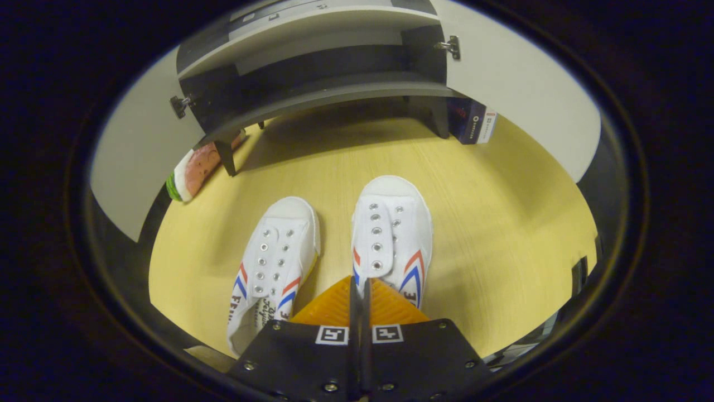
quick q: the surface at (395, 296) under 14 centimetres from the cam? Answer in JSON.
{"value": true}

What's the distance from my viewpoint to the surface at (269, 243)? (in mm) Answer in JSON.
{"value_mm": 165}

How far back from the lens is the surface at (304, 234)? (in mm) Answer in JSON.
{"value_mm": 170}

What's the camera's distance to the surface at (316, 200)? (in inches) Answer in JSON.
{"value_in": 10}

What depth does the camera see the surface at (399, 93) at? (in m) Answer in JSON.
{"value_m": 0.21}

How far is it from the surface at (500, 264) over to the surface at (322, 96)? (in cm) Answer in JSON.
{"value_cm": 35}

